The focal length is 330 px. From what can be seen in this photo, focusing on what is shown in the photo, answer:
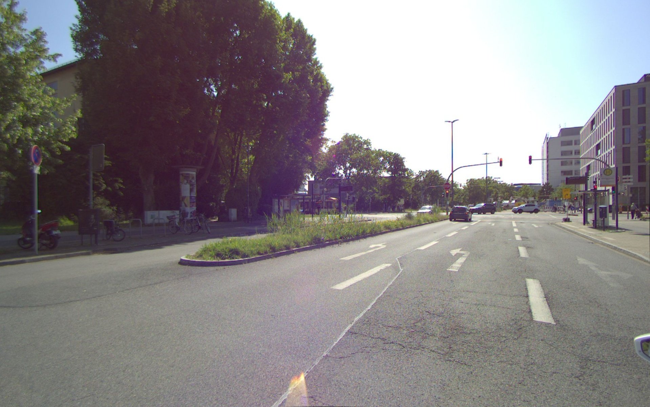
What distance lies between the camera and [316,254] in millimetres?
9188

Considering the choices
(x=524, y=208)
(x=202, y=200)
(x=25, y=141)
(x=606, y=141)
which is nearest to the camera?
(x=25, y=141)

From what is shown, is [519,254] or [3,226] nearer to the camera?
[519,254]

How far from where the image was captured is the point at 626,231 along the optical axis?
53.8 feet

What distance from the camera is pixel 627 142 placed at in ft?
234

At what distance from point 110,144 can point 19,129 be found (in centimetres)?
2000

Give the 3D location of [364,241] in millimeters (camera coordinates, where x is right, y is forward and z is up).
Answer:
(1387, 12361, -1285)

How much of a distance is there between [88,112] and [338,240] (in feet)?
58.2

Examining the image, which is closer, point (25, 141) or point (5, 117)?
point (5, 117)

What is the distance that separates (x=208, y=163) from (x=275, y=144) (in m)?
6.96

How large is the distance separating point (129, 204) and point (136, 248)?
20746 mm

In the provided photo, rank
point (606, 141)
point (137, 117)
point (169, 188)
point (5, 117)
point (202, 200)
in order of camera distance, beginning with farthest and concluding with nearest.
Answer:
1. point (606, 141)
2. point (202, 200)
3. point (169, 188)
4. point (137, 117)
5. point (5, 117)

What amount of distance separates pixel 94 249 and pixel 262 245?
258 inches

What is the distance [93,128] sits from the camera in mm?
26217

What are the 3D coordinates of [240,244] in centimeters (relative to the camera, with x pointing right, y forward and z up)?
(-229, 877, -96)

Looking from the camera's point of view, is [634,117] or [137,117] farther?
[634,117]

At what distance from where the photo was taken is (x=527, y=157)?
118 feet

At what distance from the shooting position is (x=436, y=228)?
20.2m

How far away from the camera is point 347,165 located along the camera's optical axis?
259 feet

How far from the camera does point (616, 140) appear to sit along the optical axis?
72.2 m

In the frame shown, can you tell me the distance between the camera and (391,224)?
62.5 ft

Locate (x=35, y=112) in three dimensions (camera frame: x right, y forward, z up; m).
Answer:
(-9.23, 10.52, 2.84)

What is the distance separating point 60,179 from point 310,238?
67.6 ft
